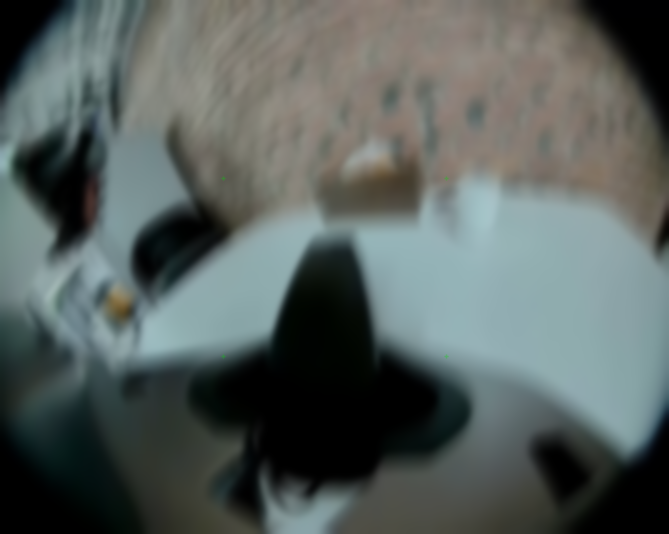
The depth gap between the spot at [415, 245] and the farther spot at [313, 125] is one hundred thirty-seven millimetres.
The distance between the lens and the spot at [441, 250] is one hundred eighty-seven millimetres.
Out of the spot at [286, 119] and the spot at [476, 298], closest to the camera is the spot at [476, 298].
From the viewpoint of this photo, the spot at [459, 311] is one hundred twenty-three millimetres away.
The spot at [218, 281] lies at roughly three hundred forty-nine millimetres from the camera.
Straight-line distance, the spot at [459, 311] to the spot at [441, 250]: ninety-two millimetres.
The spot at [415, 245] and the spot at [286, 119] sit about four hundred eighty-four millimetres from each other.
